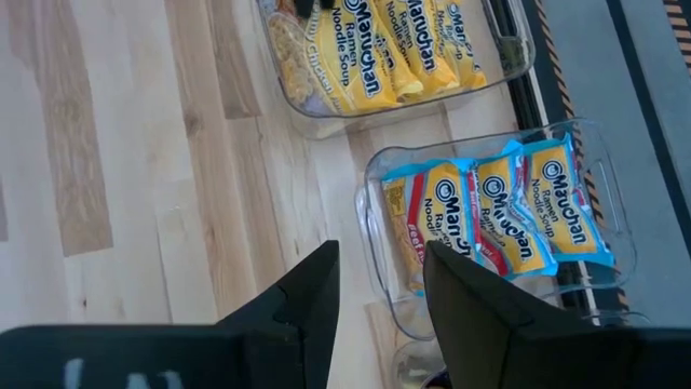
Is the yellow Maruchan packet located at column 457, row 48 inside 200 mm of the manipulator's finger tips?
No
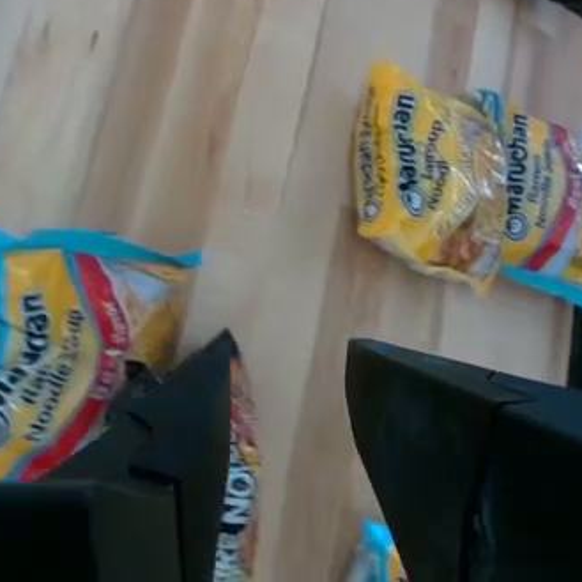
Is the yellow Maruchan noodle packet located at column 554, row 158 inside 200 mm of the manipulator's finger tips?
No
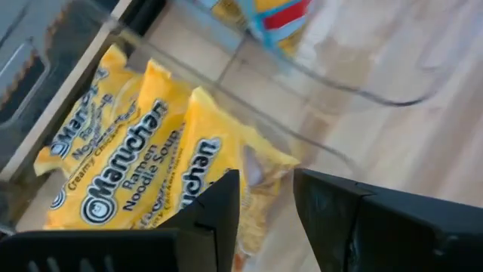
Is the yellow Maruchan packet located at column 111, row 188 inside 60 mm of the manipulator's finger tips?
No
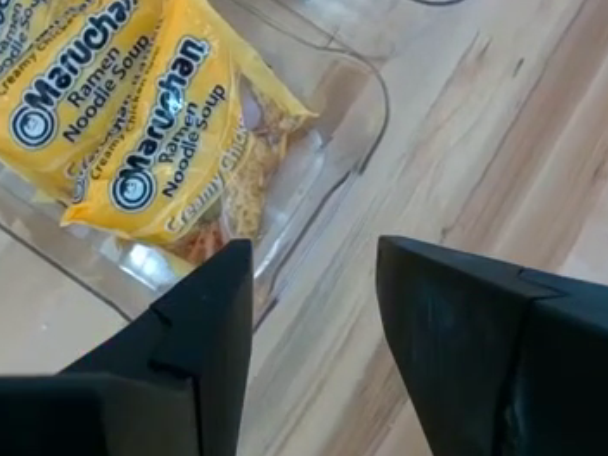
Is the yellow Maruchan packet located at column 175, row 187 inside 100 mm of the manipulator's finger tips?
No
